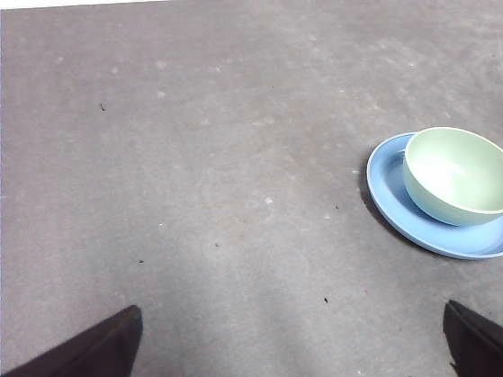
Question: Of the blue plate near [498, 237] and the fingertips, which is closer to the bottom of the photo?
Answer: the fingertips

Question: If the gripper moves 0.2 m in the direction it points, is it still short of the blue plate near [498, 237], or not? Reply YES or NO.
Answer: YES

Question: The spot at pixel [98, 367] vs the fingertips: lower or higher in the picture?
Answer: lower

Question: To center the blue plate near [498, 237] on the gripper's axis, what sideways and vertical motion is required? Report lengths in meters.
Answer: 0.232 m to the right and 0.116 m down

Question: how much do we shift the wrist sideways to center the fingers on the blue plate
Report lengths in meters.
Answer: 0.232 m to the right

